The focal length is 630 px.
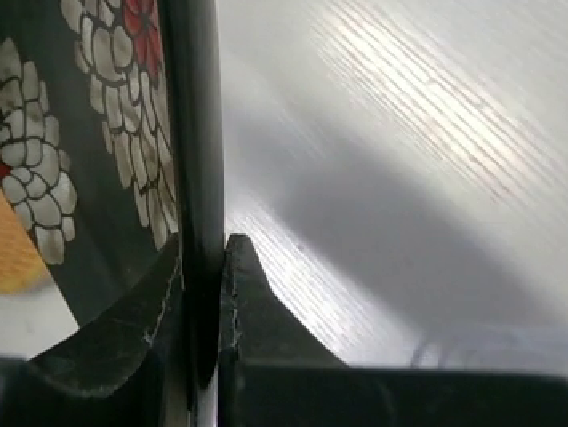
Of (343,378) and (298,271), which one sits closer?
(343,378)

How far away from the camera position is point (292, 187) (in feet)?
1.238

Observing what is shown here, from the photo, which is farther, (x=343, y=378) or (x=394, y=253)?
(x=394, y=253)

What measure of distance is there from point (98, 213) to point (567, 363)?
0.235 meters

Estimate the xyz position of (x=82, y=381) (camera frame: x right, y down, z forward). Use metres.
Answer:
(-0.022, 0.018, 0.067)

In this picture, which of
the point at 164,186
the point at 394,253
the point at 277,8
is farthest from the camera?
the point at 277,8

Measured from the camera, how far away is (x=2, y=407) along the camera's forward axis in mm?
33

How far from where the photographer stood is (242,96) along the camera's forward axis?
395 millimetres

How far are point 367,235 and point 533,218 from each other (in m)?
0.085

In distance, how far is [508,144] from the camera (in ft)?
1.086

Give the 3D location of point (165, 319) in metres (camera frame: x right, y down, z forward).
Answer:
(-0.018, 0.015, 0.093)

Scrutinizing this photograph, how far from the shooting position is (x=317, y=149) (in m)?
0.372

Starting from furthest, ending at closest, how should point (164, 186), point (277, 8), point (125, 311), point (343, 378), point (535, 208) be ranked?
point (277, 8) > point (535, 208) > point (164, 186) > point (125, 311) > point (343, 378)

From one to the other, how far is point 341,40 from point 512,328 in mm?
184

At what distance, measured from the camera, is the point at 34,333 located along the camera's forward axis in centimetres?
45.2

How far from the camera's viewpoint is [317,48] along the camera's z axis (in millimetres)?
377

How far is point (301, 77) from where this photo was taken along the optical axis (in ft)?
1.246

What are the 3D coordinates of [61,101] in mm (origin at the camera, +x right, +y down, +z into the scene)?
(-72, -36, 196)

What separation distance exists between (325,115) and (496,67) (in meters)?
0.097

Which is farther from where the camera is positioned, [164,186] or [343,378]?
[164,186]

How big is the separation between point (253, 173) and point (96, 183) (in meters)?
0.195

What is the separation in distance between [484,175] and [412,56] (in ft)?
0.253

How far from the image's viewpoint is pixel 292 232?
1.231 ft
